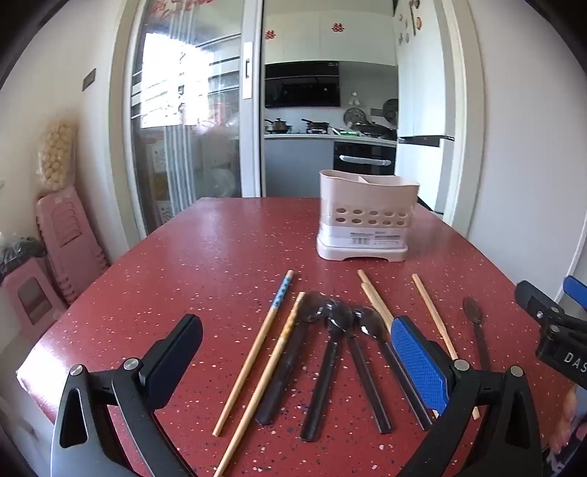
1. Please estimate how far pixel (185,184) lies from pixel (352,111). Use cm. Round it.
About 209 centimetres.
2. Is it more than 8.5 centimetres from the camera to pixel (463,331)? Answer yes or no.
Yes.
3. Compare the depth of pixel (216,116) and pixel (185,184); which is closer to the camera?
Pixel (216,116).
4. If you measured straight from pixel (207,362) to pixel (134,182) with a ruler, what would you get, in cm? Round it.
About 106 centimetres.
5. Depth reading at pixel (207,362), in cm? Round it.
About 19 centimetres.
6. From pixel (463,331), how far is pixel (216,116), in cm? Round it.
About 88 centimetres.
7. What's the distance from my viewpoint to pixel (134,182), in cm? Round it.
About 85 centimetres.
